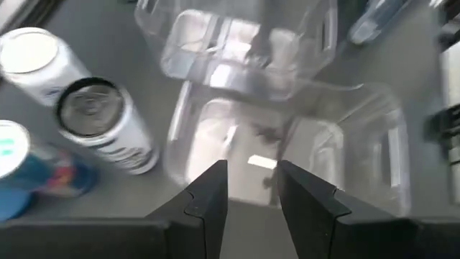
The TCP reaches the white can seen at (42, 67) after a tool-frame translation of 7.9 inches left, 1.5 inches up and 5.5 inches forward.
